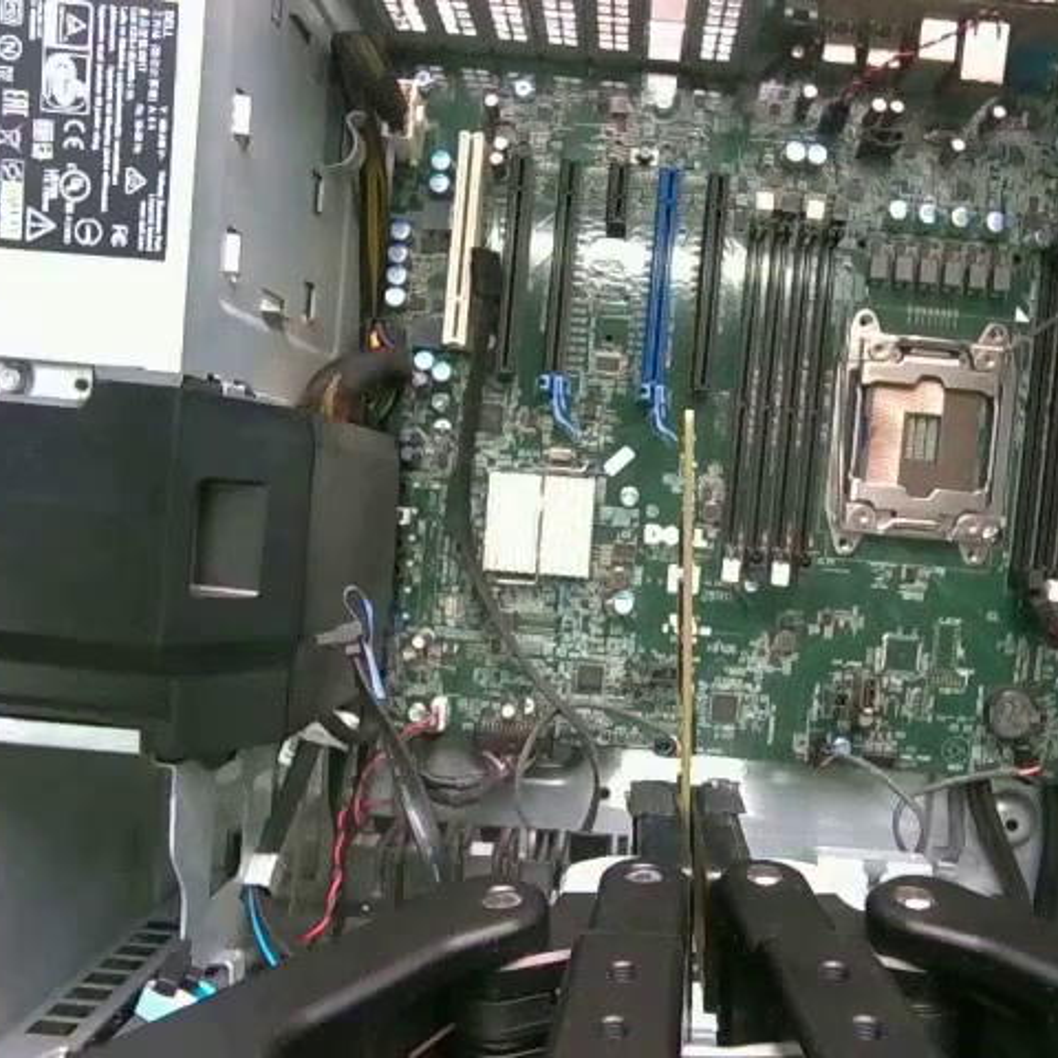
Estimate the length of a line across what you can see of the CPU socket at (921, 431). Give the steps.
Actual size ≈ 8.4 cm
Edges: (912, 536), (930, 339)
Size in the image = √((930 - 912)² + (536 - 339)²) = 198 px
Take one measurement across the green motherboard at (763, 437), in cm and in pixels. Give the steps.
Actual size ≈ 28.7 cm
Edges: (747, 756), (781, 85)
Size in the image = √((781 - 747)² + (756 - 85)²) = 672 px
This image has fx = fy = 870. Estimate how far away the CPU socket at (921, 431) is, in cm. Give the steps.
Distance = focal length · actual size / size in the image = 870 · 8.4 / 198 = 36.9 cm
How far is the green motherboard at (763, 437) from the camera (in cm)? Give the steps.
Distance = focal length · actual size / size in the image = 870 · 28.7 / 672 = 37.2 cm
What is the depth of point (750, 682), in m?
0.374
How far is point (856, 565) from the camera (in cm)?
37.3
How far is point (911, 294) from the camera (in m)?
0.368
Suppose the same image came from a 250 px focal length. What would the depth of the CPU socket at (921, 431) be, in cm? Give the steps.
Distance = focal length · actual size / size in the image = 250 · 8.4 / 198 = 10.6 cm
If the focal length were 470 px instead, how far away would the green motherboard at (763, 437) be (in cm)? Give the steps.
Distance = focal length · actual size / size in the image = 470 · 28.7 / 672 = 20.1 cm
